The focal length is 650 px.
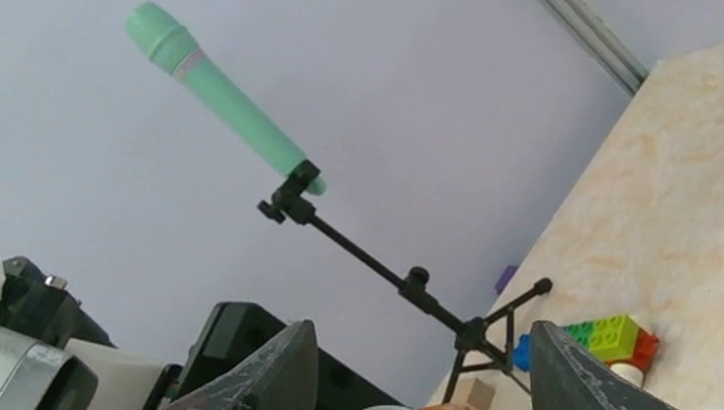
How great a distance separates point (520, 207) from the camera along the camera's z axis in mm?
876

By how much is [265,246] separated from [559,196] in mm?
412

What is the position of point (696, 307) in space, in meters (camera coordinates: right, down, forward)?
(0.282, 0.086, 0.509)

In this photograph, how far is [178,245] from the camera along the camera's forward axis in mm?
758

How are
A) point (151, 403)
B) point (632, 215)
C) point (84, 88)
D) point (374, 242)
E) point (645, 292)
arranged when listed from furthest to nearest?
1. point (374, 242)
2. point (84, 88)
3. point (632, 215)
4. point (645, 292)
5. point (151, 403)

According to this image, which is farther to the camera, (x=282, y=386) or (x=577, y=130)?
(x=577, y=130)

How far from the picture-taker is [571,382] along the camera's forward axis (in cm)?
10.2

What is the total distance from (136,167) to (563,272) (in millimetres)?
492

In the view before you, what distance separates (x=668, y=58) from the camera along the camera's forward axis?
0.845m

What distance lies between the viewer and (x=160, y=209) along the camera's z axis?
75.3cm

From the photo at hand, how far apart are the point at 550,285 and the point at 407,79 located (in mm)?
318

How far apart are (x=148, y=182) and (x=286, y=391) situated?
26.52 inches

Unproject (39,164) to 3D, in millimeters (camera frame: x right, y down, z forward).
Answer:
(-335, -41, 722)

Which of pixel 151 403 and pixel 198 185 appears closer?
pixel 151 403

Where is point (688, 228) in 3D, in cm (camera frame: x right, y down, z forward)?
(31.3, 2.2, 58.2)

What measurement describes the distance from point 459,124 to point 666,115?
26.0 centimetres

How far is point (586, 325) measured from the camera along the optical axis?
535 mm

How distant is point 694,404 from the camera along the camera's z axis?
447 mm

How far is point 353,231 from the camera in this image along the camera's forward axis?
0.813m

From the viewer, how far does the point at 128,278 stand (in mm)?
744

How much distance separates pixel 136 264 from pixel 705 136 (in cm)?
63.8

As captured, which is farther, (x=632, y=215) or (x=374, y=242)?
(x=374, y=242)

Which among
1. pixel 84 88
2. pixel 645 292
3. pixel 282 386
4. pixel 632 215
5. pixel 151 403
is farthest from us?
pixel 84 88
